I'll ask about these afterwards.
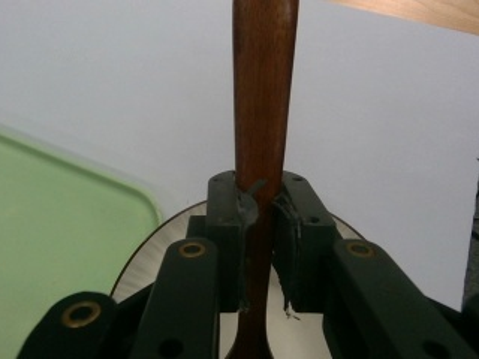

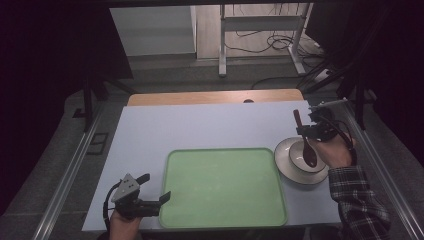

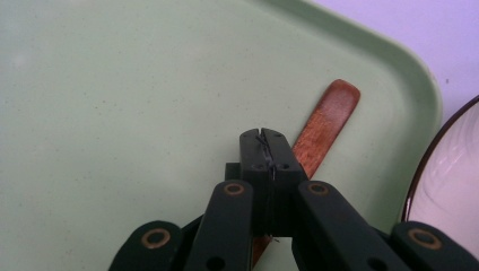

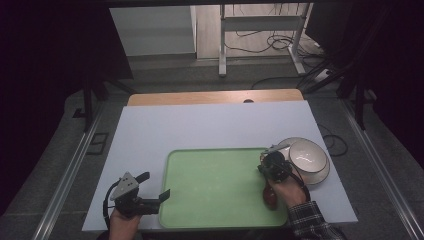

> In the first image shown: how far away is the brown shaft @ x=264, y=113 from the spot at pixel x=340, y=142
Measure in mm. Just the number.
197
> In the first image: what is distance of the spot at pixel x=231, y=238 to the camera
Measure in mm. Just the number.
76
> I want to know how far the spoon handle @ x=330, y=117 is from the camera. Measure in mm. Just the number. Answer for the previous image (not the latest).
117
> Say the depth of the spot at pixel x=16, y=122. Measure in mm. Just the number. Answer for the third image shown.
127
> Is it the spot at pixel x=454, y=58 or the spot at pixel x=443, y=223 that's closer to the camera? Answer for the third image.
spot at pixel x=443, y=223
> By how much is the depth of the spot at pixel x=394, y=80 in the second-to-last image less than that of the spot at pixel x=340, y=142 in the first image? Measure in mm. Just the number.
136
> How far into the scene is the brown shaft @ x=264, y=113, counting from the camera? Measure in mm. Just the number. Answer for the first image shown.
80
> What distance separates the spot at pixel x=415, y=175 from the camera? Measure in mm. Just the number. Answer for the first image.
251
